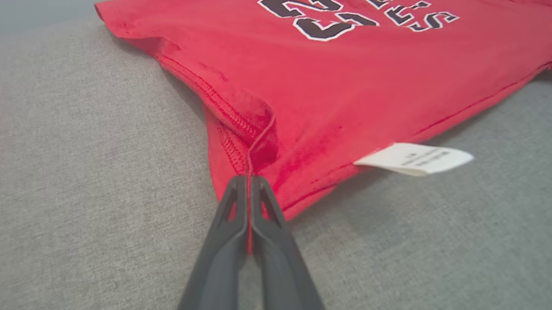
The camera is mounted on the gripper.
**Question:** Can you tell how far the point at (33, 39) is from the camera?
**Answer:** 10.3 inches.

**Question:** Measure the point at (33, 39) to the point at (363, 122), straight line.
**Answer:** 12.7 inches.

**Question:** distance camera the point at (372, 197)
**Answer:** 6.2 inches.

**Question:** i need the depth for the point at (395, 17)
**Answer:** 10.6 inches.

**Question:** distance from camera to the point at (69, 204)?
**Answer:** 5.5 inches.

